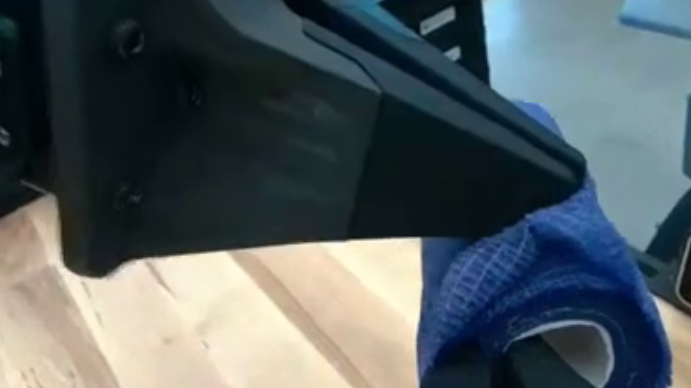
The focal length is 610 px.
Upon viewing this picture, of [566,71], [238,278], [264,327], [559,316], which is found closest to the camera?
[559,316]

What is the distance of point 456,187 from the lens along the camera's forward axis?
102mm

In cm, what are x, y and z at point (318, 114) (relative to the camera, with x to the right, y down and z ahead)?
(-0.4, -1.2, 9.8)

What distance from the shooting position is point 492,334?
91 millimetres

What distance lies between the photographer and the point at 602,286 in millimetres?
91

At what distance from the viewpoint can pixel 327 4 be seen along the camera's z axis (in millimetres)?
117

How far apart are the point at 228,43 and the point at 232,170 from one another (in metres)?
0.022

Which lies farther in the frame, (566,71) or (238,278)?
(566,71)

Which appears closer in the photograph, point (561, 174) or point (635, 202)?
point (561, 174)

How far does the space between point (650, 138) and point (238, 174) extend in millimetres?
1698

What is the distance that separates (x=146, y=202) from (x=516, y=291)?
62 millimetres

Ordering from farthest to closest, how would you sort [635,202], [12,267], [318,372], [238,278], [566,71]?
[566,71]
[635,202]
[12,267]
[238,278]
[318,372]

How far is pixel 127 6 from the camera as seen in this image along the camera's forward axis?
89 mm

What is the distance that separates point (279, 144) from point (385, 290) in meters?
0.247

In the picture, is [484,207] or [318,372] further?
[318,372]

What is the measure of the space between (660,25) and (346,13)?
2.001 ft

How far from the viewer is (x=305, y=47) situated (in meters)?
0.097

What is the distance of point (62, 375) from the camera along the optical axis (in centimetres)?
35.3

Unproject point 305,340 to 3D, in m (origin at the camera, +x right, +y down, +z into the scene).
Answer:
(-0.021, 0.079, 0.326)

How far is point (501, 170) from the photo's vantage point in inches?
3.96

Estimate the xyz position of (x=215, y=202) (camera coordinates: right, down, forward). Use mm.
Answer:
(-22, 2, 109)

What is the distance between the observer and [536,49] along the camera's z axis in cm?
209.2

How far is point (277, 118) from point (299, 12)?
0.094 ft
